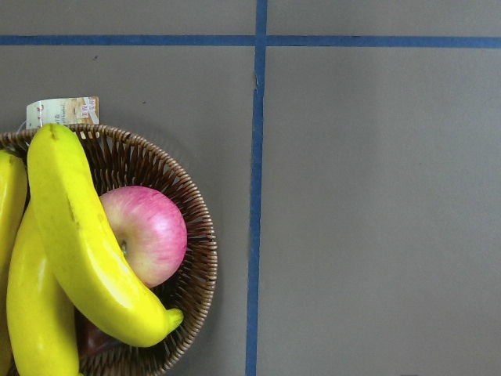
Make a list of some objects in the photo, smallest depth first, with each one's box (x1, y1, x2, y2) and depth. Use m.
yellow banana: [27, 125, 182, 347]; 0.220 m
yellow banana: [7, 204, 79, 376]; 0.243 m
yellow banana: [0, 150, 27, 376]; 0.263 m
pink apple: [100, 186, 187, 287]; 0.263 m
brown wicker basket: [0, 125, 218, 376]; 0.327 m

